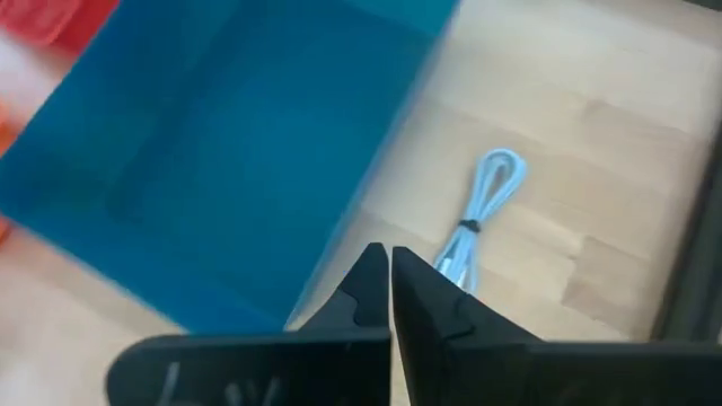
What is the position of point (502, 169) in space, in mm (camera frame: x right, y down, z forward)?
(94, -21, 242)

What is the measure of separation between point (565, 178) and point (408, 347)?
0.679 ft

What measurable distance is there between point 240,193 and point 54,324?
0.490ft

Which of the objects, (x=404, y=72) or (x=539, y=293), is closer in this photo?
(x=539, y=293)

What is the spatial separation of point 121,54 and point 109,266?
13.8 cm

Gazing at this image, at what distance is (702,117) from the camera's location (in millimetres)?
239

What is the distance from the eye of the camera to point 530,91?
25.3 centimetres

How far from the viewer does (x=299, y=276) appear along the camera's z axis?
23.6 cm

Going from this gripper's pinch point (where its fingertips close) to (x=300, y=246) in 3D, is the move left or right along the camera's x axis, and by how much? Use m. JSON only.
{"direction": "left", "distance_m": 0.050}

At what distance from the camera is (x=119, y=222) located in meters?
0.25

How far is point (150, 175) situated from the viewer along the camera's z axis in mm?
260

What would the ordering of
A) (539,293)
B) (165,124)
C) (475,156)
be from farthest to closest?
1. (165,124)
2. (475,156)
3. (539,293)

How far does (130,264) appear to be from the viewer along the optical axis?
0.21 meters

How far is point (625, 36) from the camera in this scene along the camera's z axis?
25.5 centimetres

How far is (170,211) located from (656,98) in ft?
1.11

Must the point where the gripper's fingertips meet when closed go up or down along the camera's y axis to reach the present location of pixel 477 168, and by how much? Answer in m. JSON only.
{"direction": "up", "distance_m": 0.040}

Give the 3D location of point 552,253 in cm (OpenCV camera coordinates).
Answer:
(12.0, 3.2, 22.8)

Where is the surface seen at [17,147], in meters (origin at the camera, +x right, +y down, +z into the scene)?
(-0.193, -0.031, 0.205)

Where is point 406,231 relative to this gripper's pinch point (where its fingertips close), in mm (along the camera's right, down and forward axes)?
(19, 1, 130)

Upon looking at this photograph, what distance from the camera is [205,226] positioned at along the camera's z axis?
0.816ft

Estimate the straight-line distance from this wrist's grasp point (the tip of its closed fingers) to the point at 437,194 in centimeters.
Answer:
14.1

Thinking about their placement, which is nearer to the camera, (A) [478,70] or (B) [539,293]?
(B) [539,293]

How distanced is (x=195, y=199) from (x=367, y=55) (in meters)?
0.16

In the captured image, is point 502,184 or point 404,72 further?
point 404,72

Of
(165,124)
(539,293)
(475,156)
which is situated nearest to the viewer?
(539,293)

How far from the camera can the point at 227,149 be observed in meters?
0.26

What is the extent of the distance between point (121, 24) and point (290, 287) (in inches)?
7.72
